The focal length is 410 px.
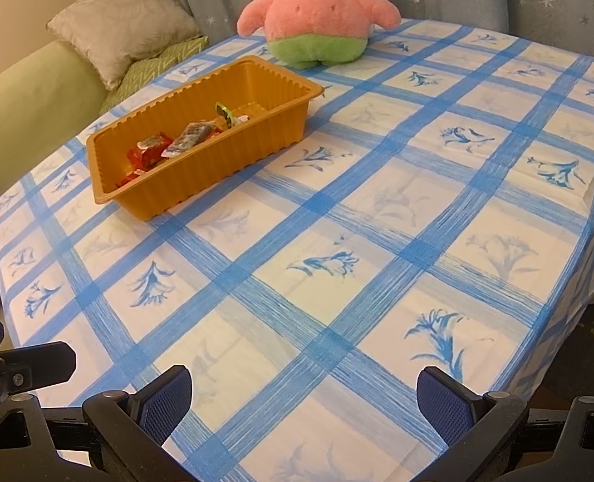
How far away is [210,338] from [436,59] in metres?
0.539

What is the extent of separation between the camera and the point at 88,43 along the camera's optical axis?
48.23 inches

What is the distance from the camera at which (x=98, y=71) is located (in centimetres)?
126.8

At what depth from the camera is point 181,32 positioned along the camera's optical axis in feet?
4.480

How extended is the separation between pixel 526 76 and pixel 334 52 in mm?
292

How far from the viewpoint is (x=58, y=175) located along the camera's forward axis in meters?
0.625

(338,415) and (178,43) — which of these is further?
(178,43)

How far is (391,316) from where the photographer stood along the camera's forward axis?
0.968 feet

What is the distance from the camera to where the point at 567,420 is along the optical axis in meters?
0.068

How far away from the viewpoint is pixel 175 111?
56.5 cm

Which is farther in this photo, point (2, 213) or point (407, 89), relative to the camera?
point (2, 213)

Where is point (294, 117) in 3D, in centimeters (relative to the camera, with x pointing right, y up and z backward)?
(-0.3, 14.0, -45.8)

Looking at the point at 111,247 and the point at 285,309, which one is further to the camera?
the point at 111,247

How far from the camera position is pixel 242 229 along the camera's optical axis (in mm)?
403

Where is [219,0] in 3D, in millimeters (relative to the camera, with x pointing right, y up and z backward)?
(-273, 845, -1265)

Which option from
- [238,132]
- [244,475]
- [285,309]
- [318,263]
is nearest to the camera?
[244,475]

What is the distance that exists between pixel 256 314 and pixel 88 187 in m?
0.389

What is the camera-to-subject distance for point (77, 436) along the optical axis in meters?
0.074

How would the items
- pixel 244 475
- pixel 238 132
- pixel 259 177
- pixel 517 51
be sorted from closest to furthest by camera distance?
1. pixel 244 475
2. pixel 238 132
3. pixel 259 177
4. pixel 517 51

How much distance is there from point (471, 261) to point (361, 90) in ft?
1.083

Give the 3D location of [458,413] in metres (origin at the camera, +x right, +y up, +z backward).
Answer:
(0.041, -0.044, -0.094)

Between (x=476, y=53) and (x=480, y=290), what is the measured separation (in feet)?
1.582

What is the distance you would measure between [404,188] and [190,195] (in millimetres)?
235
